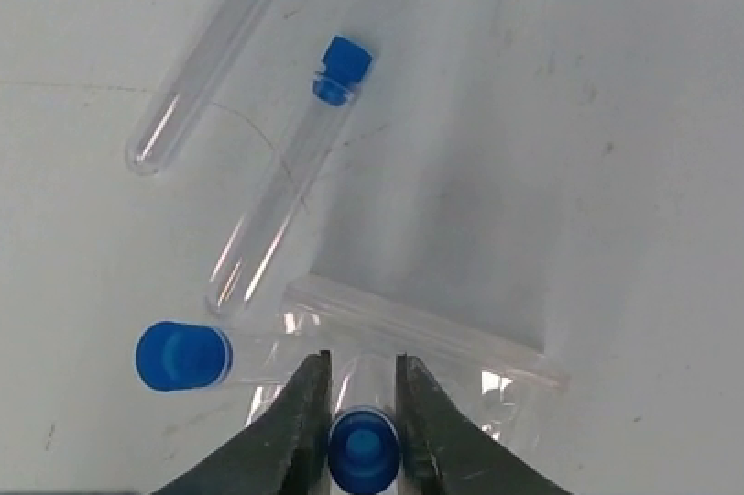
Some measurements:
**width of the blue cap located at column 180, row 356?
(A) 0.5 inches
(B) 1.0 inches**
A

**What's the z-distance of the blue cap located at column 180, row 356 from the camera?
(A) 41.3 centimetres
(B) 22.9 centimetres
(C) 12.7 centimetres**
C

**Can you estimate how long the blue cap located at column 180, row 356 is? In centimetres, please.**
1.8 centimetres

